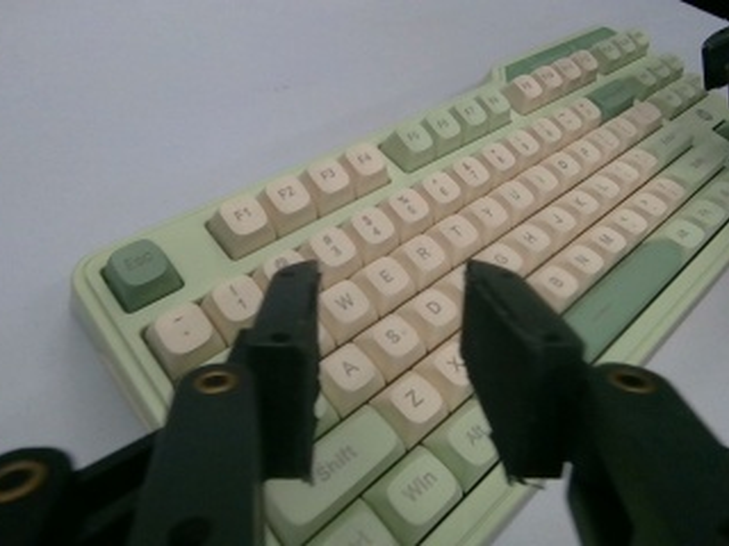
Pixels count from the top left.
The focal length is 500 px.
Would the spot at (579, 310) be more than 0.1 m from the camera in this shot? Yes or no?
Yes.
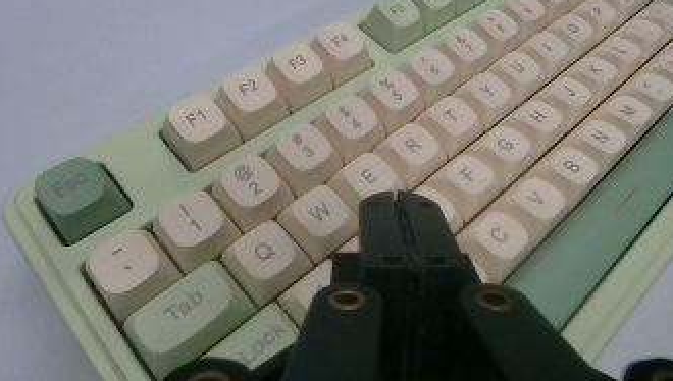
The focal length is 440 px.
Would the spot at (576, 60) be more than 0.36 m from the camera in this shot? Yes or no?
No.
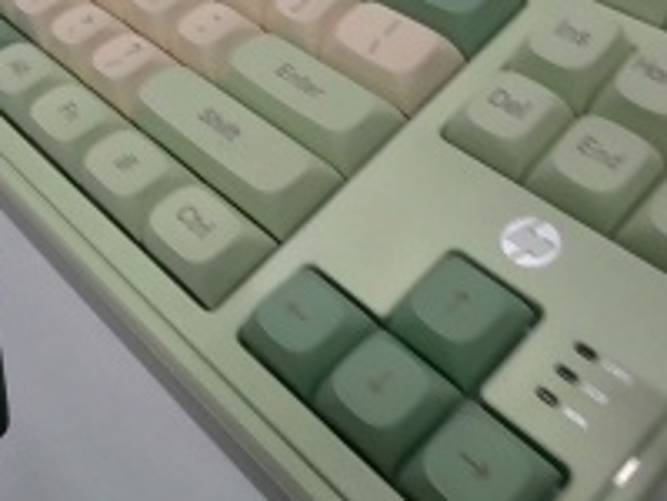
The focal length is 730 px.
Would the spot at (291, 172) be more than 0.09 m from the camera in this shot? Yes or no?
Yes.
